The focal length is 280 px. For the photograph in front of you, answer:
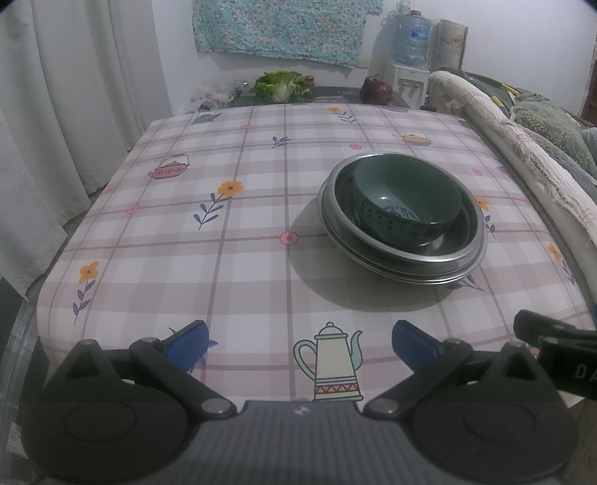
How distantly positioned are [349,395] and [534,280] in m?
0.277

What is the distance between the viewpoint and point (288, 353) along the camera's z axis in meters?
0.226

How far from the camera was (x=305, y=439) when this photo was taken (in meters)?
0.047

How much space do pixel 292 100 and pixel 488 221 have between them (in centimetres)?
60.6

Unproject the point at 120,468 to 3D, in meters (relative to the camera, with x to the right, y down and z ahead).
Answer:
(-0.034, 0.042, 0.032)

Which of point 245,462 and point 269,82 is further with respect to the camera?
point 269,82

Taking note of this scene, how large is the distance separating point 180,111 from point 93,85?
0.701 metres

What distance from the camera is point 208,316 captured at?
0.249m

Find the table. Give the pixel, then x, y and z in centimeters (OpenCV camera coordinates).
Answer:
(153, 264), at (-16.4, 2.3, 29.3)

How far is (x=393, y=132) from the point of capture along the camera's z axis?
1.685ft

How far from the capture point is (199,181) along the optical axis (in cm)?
40.1

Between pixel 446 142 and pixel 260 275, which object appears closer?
pixel 260 275

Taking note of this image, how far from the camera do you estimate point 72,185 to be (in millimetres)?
1053

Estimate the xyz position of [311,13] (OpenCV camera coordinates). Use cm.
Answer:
(8.8, -166.3, 155.9)

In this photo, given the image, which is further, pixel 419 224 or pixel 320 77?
pixel 320 77

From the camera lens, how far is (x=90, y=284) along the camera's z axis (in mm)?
269

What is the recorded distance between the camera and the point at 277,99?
0.735 m

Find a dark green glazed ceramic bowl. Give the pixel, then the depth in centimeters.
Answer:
(406,201), 32.0 centimeters

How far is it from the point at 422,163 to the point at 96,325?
40.4 cm
